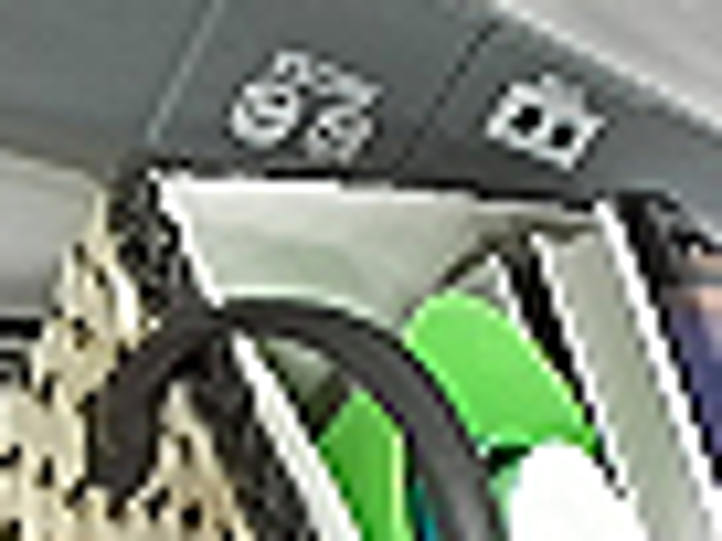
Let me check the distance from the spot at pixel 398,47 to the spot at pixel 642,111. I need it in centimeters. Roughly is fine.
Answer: 17 centimeters.
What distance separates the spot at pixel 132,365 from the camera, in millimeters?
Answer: 242 millimeters.
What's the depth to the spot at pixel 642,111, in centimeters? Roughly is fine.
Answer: 54 centimeters.
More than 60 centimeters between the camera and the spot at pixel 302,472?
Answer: No.
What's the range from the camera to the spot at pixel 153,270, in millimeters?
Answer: 272 millimeters.
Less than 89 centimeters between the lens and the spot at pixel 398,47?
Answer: Yes.
